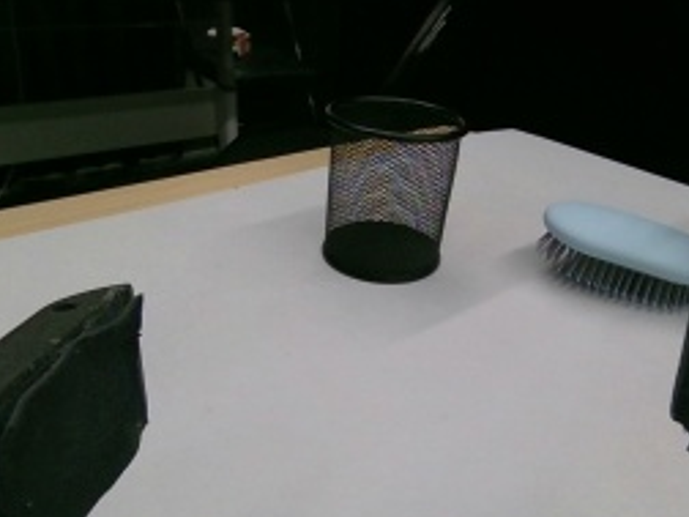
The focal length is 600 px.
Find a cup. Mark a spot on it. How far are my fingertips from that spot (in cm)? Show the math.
Where the fingertips would meet: pixel (423, 322), depth ≈ 11.2 cm
Cup: pixel (395, 135), depth ≈ 33.2 cm
Ahead = object depth - fingertip depth = 33.2 - 11.2 = 22.0 cm
Right of the fingertips ≈ 0.4 cm
Down from the fingertips ≈ -10.1 cm
Total distance = sqrt(ahead^2 + right^2 + down^2) = sqrt(22.0^2 + 0.4^2 + (-10.1)^2) = 24.2 cm
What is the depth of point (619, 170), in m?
0.64
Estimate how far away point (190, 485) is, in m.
0.24
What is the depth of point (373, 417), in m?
0.28
